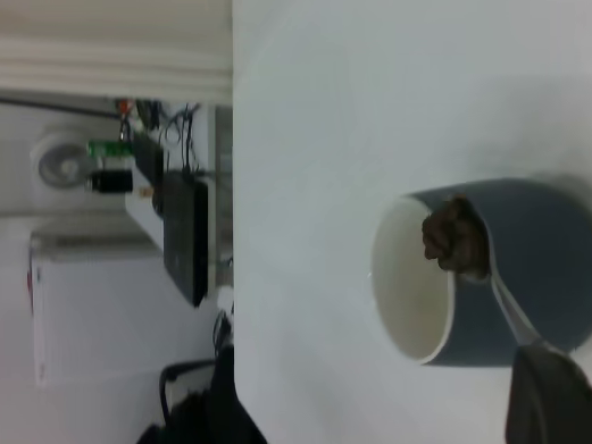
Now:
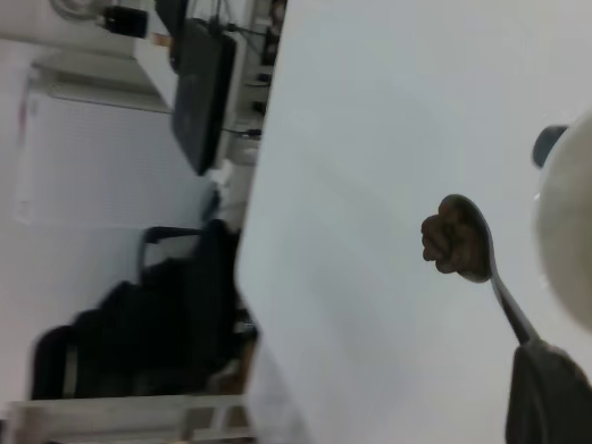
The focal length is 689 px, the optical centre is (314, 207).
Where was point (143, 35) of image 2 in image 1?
[130, 189]
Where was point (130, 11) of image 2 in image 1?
[115, 172]
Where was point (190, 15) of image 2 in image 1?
[166, 167]
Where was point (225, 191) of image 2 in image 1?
[232, 317]
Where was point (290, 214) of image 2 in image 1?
[265, 327]
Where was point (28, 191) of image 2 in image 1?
[45, 355]
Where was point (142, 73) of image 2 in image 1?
[134, 222]
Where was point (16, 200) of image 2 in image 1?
[34, 367]
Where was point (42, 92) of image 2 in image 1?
[45, 258]
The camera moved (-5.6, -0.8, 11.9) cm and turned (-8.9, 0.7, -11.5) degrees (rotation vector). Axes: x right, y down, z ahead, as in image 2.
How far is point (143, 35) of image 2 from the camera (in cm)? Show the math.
Same point in image 1: (130, 189)
Lens distortion: small
With the camera's turn undone = (130, 189) rotated by (8.9, -0.7, 11.5) degrees = (135, 43)
Disparity in x = 135 − 143 = -8 px, too small to triangulate
Depth ≈ 215.6 cm
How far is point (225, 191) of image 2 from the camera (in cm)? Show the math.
Same point in image 1: (232, 317)
Lens distortion: small
With the camera's turn undone = (232, 317) rotated by (8.9, -0.7, 11.5) degrees = (215, 191)
Disparity in x = 215 − 225 = -10 px
Pixels from centre = 215 − 314 = -99 px
Depth = (focal length × move right − pixels from centre × move ahead) / disparity = (689 × (-5.6) − (-99) × 11.9) / (-10) = (-3858.4 − (-1178.1)) / (-10) = -2680.3 / (-10) = 268.0 cm
